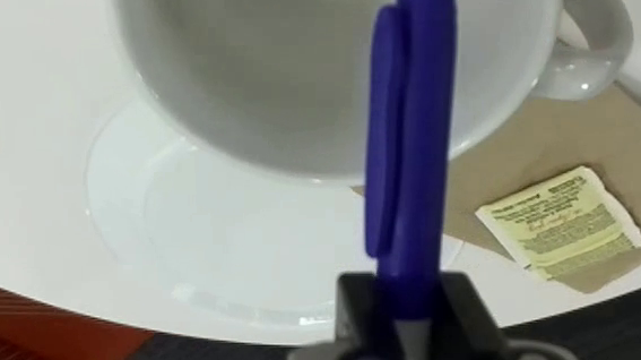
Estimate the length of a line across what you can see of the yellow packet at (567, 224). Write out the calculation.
Real size ≈ 5.5 cm
Edges: (506, 250), (620, 203)
Apparent size = √((620 - 506)² + (250 - 203)²) = 123 px
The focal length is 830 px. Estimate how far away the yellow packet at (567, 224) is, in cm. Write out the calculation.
Depth = focal length · real size / apparent size = 830 · 5.5 / 123 = 37.1 cm
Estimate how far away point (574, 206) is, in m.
0.375
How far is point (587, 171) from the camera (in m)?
0.360
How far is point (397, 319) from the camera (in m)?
0.155
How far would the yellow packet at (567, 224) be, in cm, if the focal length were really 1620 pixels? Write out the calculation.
Depth = focal length · real size / apparent size = 1620 · 5.5 / 123 = 72.4 cm
